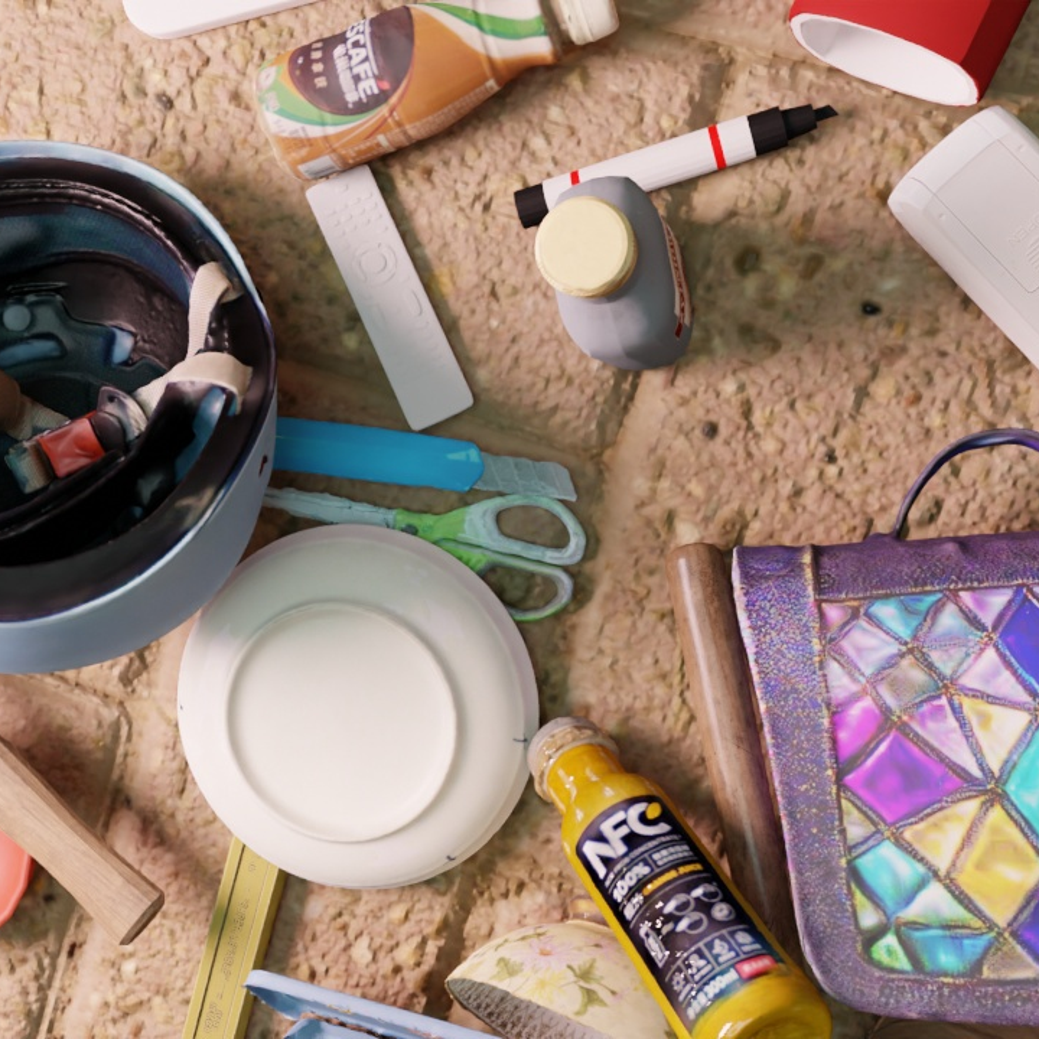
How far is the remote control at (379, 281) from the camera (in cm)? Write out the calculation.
Edge pixels: (334, 176), (445, 419)
Real span across the line of sight ≈ 13.0 cm
Span in pixels = √((445 - 334)² + (419 - 176)²) = 267 px
Focal length ≈ 1320 px
Depth = focal length · real span / span in pixels = 1320 · 13.0 / 267 = 64.3 cm
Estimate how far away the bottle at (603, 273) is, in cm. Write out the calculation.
Edge pixels: (615, 176), (615, 367)
Real span across the line of sight ≈ 7.8 cm
Span in pixels = 367 - 176 = 191 px
Depth = focal length · real span / span in pixels = 1320 · 7.8 / 191 = 53.9 cm
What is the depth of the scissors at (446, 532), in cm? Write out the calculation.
Edge pixels: (264, 505), (573, 513)
Real span across the line of sight ≈ 15.2 cm
Span in pixels = √((573 - 264)² + (513 - 505)²) = 309 px
Depth = focal length · real span / span in pixels = 1320 · 15.2 / 309 = 64.9 cm
